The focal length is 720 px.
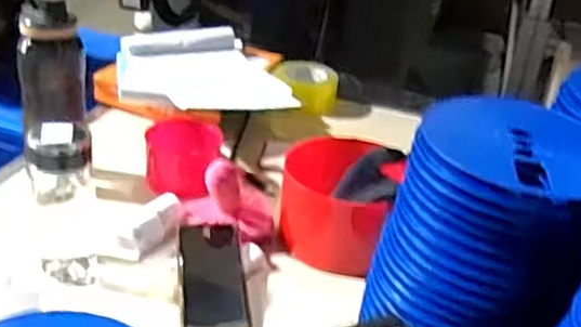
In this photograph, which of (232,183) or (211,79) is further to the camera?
(211,79)

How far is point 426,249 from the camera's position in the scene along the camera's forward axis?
61.6 centimetres

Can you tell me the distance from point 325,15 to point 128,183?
1.126 m

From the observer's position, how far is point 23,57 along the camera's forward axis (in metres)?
0.889

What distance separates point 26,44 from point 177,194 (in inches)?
10.22

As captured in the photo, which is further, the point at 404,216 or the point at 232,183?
the point at 232,183

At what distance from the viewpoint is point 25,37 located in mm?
879

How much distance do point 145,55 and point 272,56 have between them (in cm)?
22.6

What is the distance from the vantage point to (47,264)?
2.651ft

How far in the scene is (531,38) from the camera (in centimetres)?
153.3

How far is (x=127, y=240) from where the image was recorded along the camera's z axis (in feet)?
2.813

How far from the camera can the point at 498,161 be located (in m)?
0.582

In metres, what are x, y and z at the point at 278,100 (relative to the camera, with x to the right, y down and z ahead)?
(-0.018, -0.099, 1.127)

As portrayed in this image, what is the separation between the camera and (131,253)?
2.789ft

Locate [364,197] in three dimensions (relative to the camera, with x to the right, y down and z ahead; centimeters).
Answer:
(9.0, 4.1, 88.0)

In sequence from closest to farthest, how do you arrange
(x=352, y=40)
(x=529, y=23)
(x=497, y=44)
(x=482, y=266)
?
(x=482, y=266), (x=529, y=23), (x=352, y=40), (x=497, y=44)

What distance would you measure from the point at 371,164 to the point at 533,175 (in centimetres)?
31.0

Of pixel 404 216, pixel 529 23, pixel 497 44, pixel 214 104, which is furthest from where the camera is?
pixel 497 44

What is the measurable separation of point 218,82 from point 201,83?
0.087 ft

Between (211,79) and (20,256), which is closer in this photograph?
(20,256)

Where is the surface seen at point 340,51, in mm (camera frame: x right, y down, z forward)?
(141, -317, 2037)

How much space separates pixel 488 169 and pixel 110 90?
2.351ft

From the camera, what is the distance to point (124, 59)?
3.935 feet
